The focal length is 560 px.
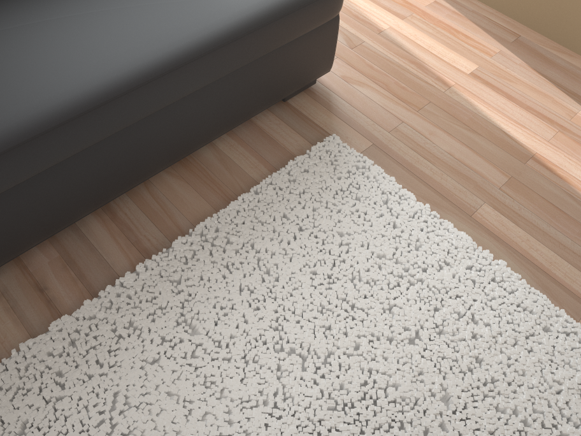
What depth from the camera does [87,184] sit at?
155 cm

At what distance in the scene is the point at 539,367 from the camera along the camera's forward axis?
1.50 m

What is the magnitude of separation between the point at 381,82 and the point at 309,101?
0.31 m

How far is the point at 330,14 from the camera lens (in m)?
1.79

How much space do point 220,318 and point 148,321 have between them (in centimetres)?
18

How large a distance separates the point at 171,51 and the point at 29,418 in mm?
941

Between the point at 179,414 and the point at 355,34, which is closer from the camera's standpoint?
the point at 179,414

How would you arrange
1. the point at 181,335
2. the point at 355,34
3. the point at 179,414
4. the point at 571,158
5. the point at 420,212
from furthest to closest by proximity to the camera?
the point at 355,34 → the point at 571,158 → the point at 420,212 → the point at 181,335 → the point at 179,414

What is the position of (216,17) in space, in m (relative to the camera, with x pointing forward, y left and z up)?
(1.56, 0.21, 0.58)

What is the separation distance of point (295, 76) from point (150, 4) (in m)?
0.57

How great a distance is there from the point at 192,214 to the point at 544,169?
4.01 feet

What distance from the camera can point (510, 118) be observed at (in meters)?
2.09

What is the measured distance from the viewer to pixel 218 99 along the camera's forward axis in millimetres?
1710

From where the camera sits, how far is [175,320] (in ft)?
4.95

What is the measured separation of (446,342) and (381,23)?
146 cm

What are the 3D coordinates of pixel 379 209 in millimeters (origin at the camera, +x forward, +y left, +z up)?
(1758, -278, 28)

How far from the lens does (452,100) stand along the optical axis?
2.13 metres

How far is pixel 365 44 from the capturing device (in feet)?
7.54

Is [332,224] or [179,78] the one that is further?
[332,224]

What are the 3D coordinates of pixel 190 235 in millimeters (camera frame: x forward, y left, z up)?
(1680, 296, -49)

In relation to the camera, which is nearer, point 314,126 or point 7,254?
point 7,254

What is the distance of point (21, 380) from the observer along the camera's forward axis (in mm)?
1399

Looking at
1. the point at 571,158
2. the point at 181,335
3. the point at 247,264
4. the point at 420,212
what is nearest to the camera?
the point at 181,335
